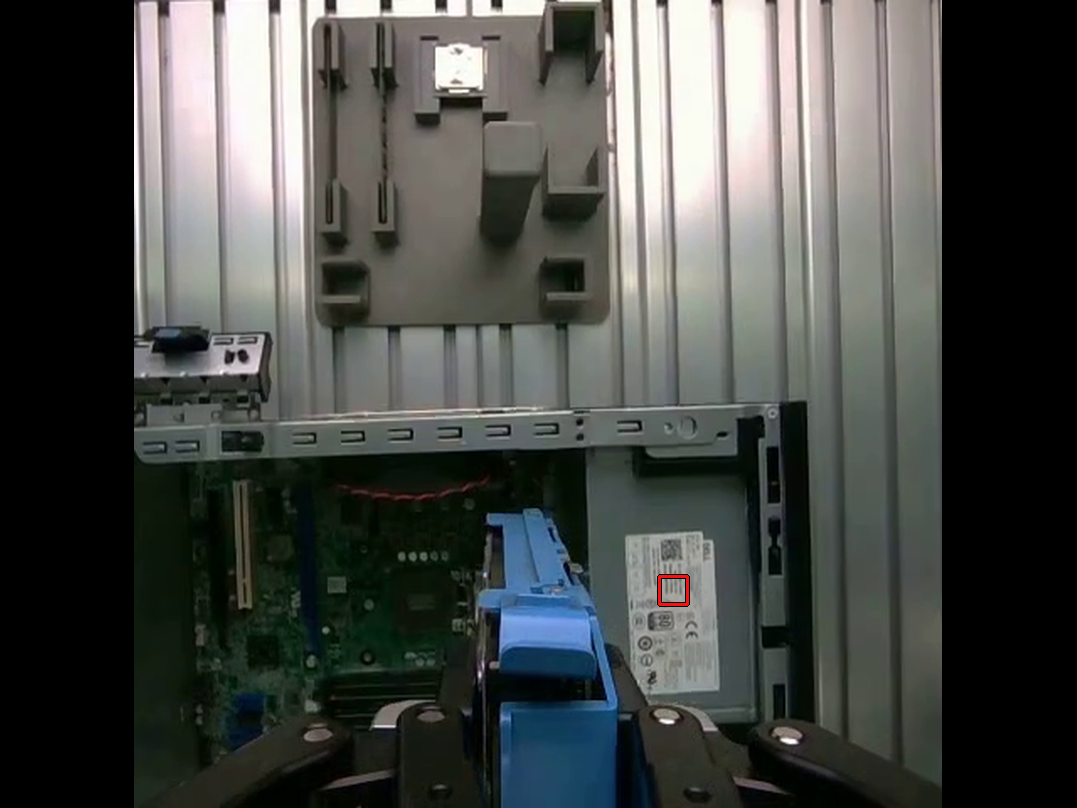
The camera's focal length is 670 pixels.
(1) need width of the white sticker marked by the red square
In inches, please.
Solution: 1.7
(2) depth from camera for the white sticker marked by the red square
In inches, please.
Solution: 12.5
